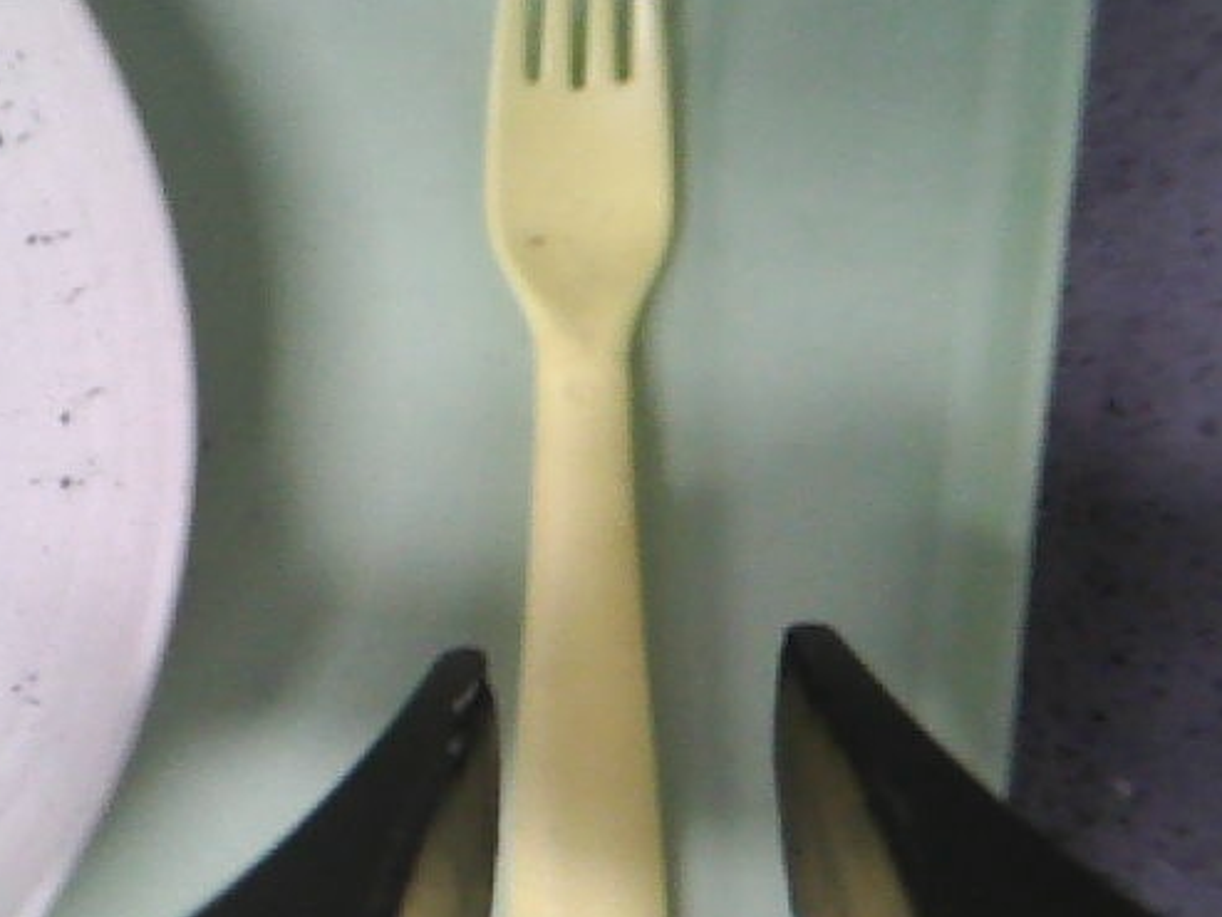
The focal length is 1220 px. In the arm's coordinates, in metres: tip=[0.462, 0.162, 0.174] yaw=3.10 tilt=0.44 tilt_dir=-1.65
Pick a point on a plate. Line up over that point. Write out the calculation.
Plate: pixel (16, 320)
Going straight down, the gripper lands at: (649, 667)
Offset right in the picture ≈ -0.081 m
Offset up in the picture ≈ 0.046 m
Picture right, in the arm's axes = (cos(yaw), sin(yaw)) = (cos(3.10), sin(3.10)) = (-0.999, 0.042)
Picture up, in the arm's axes = (-sin(yaw), cos(yaw)) = (-0.042, -0.999)
Move = offset right × picture right + offset up × picture up = -0.081 × (-0.999, 0.042) + 0.046 × (-0.042, -0.999) = (0.079, -0.049) m
Target = tip + move = (0.462, 0.162) + (0.079, -0.049) = (0.541, 0.113) m
Distance to move = √(0.079² + (-0.049)²) = 0.093 m
Lined up to begin with (within 0.02 m)? 0.093 ≥ 0.02, so no
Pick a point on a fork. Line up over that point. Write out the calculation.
Fork: pixel (576, 117)
Going straight down, the gripper lands at: (649, 667)
Offset right in the picture ≈ -0.009 m
Offset up in the picture ≈ 0.073 m
Picture right, in the arm's axes = (cos(yaw), sin(yaw)) = (cos(3.10), sin(3.10)) = (-0.999, 0.042)
Picture up, in the arm's axes = (-sin(yaw), cos(yaw)) = (-0.042, -0.999)
Move = offset right × picture right + offset up × picture up = -0.009 × (-0.999, 0.042) + 0.073 × (-0.042, -0.999) = (0.006, -0.073) m
Target = tip + move = (0.462, 0.162) + (0.006, -0.073) = (0.468, 0.089) m
Distance to move = √(0.006² + (-0.073)²) = 0.073 m
Lined up to begin with (within 0.02 m)? 0.073 ≥ 0.02, so no
